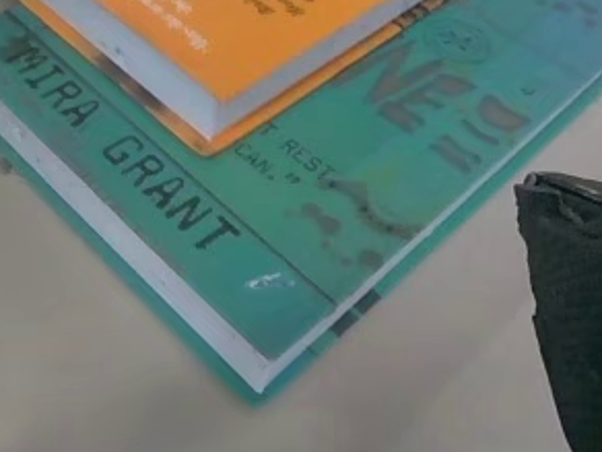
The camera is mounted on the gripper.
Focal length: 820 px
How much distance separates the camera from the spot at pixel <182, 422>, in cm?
Roughly 24.4 cm
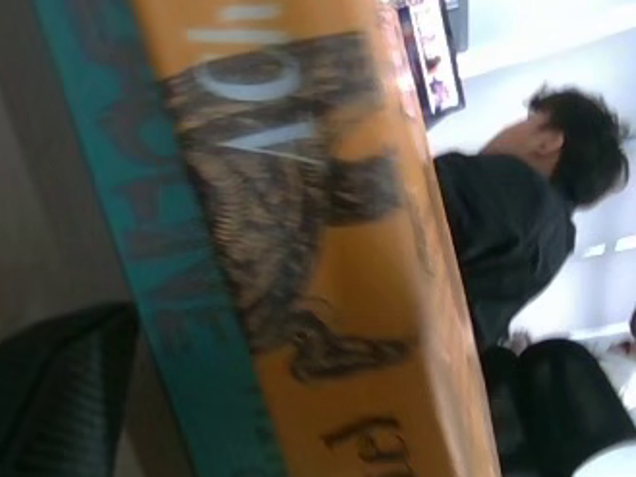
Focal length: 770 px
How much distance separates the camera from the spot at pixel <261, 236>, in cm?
Roughly 8.4 cm
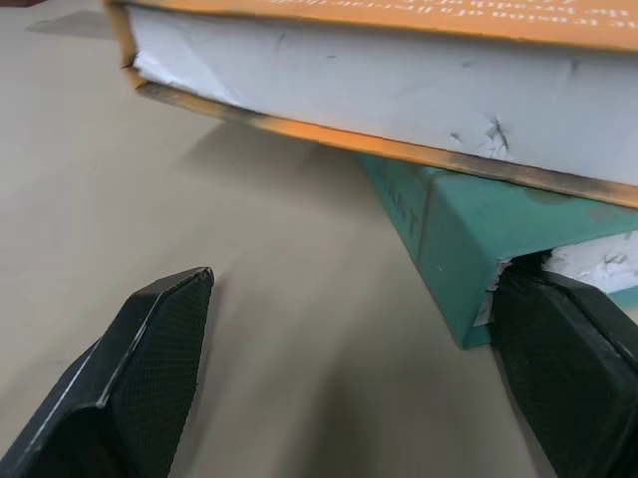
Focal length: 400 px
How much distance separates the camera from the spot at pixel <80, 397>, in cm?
Roughly 5.7 cm
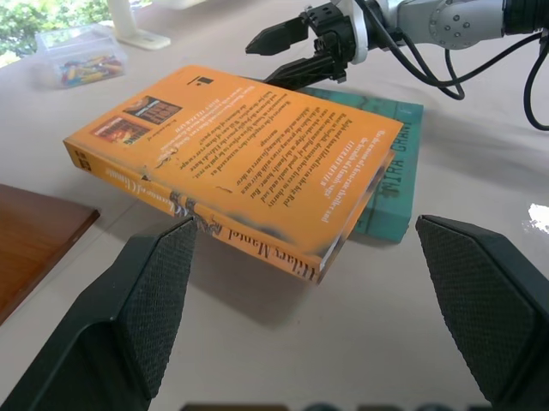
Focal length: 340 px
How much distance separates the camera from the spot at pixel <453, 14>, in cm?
Roughly 30.7 cm
